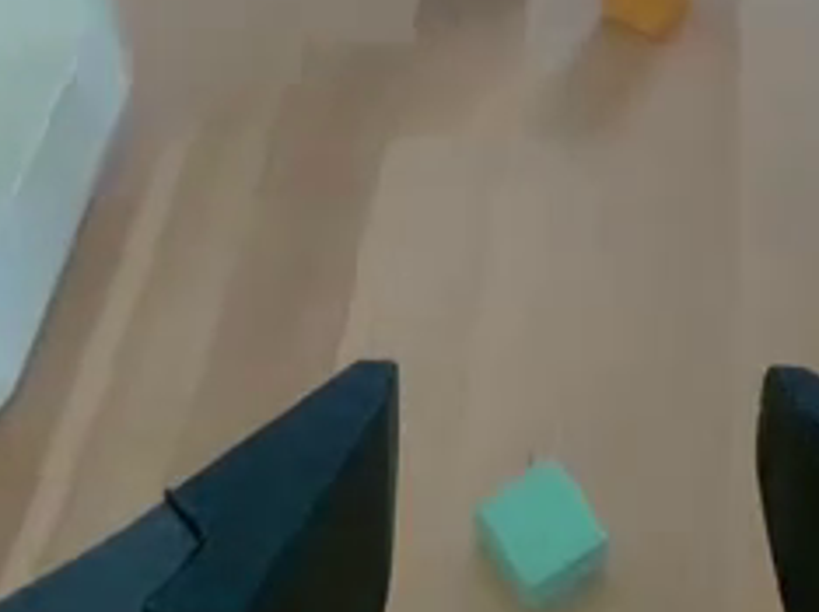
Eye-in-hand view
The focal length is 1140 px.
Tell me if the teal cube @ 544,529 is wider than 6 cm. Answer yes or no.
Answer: no
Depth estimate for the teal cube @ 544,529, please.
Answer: 34.6 cm
